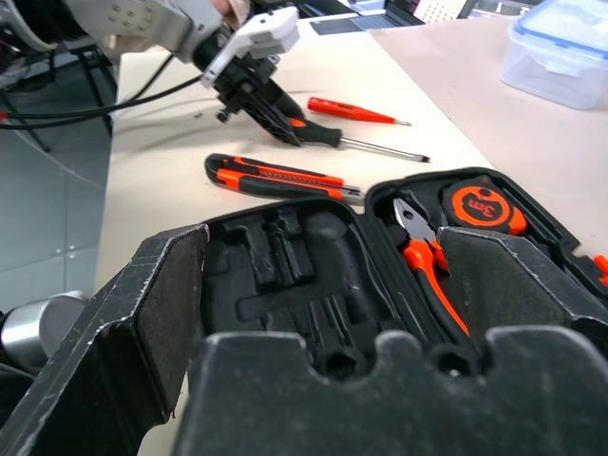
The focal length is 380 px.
0.51 m — is the empty recesses @ (x=286, y=271) closer than that to the camera? Return a boolean.
True
Which is nearer in depth, point (x=531, y=229) or point (x=152, y=283)? Tell me briefly.
Looking at point (x=531, y=229) and point (x=152, y=283), what sits nearer the lens is point (x=152, y=283).
Between point (x=297, y=100) and point (x=450, y=202), which is further from where the shot was taken? Tell me briefly.
Given point (x=450, y=202) and point (x=297, y=100), the farther one from the lens is point (x=297, y=100).
how far point (x=181, y=240) from the empty recesses @ (x=286, y=271)
Tell me briefly.
The distance separating point (x=181, y=240) and the empty recesses @ (x=286, y=271) is roughly 0.204 m.
need distance point (x=450, y=202) to point (x=223, y=141)
Tell me briefly.
distance from point (x=450, y=202) to point (x=223, y=141) is roughly 0.242 m
